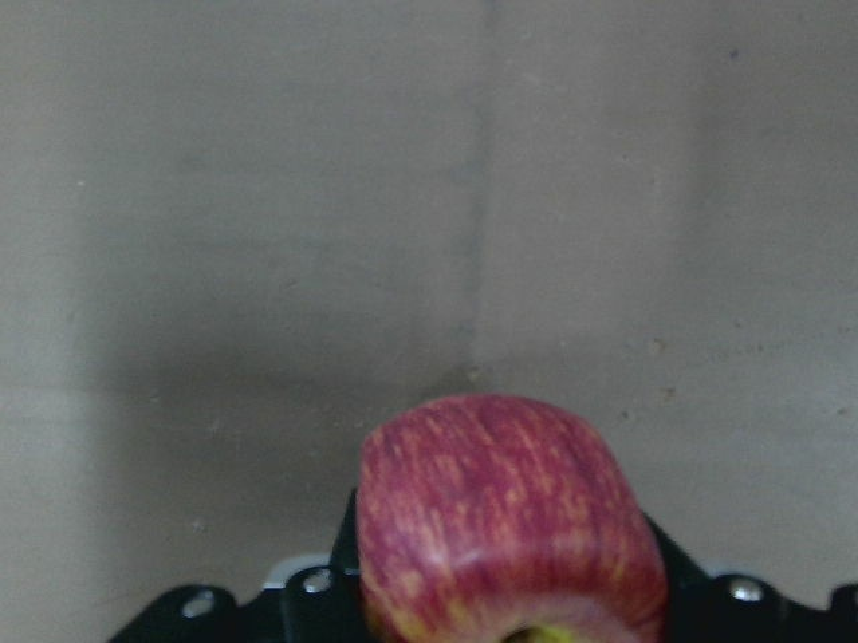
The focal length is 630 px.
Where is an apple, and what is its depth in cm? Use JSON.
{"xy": [504, 532], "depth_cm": 10.2}
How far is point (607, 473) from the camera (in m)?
0.118
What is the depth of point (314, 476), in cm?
17.1
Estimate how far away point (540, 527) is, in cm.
10.3
